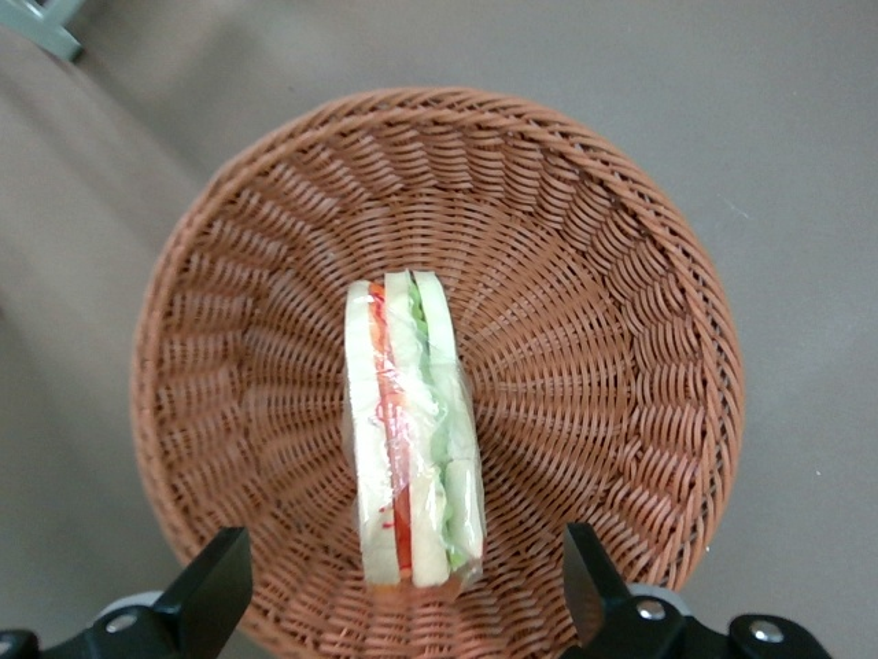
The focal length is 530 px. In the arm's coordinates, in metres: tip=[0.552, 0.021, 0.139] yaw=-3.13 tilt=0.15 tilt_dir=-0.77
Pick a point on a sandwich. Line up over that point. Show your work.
Sandwich: at (409, 440)
Going straight down, the gripper lands at: (419, 472)
Error right in the picture ≈ -0.005 m
Error up in the picture ≈ 0.009 m
Picture right, in the arm's axes = (cos(yaw), sin(yaw)) = (cos(-3.13), sin(-3.13)) = (-1.000, -0.012)
Picture up, in the arm's axes = (-sin(yaw), cos(yaw)) = (0.012, -1.000)
Move = error right × picture right + error up × picture up = -0.005 × (-1.000, -0.012) + 0.009 × (0.012, -1.000) = (0.005, -0.009) m
New position = tip + move = (0.552, 0.021) + (0.005, -0.009) = (0.557, 0.012) m
Length of the move = √(0.005² + (-0.009)²) = 0.010 m
Lined up to begin with (within 0.02 m)? 0.010 < 0.02, so yes
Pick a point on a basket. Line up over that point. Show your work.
Basket: at (604, 302)
Going straight down, the gripper lands at: (419, 472)
Error right in the picture ≈ 0.086 m
Error up in the picture ≈ 0.062 m
Picture right, in the arm's axes = (cos(yaw), sin(yaw)) = (cos(-3.13), sin(-3.13)) = (-1.000, -0.012)
Picture up, in the arm's axes = (-sin(yaw), cos(yaw)) = (0.012, -1.000)
Move = error right × picture right + error up × picture up = 0.086 × (-1.000, -0.012) + 0.062 × (0.012, -1.000) = (-0.085, -0.063) m
New position = tip + move = (0.552, 0.021) + (-0.085, -0.063) = (0.467, -0.042) m
Length of the move = √((-0.085)² + (-0.063)²) = 0.106 m
Lined up to begin with (within 0.02 m)? 0.106 ≥ 0.02, so no
